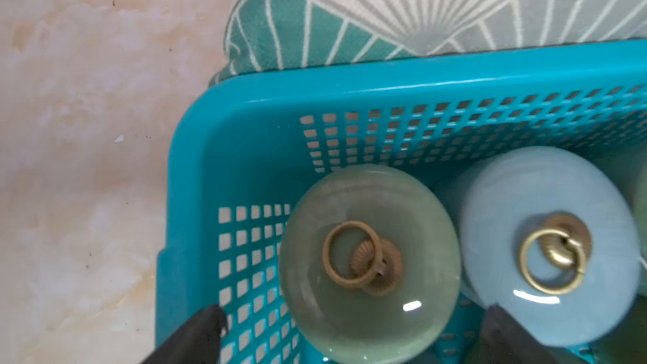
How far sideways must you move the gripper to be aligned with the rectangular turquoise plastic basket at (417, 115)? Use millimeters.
right by 34 millimeters
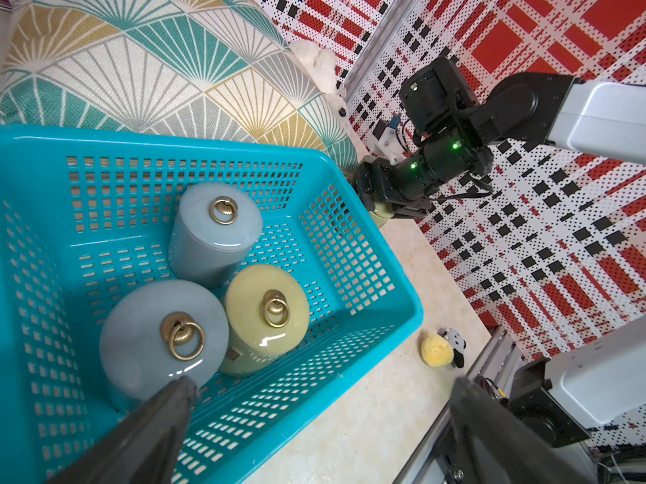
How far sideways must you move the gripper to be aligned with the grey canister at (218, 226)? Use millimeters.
left by 91 millimeters
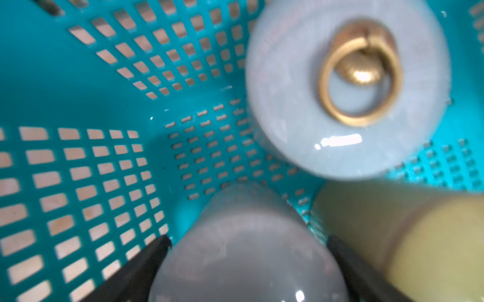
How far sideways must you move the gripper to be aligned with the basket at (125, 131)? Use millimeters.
left by 86 millimeters
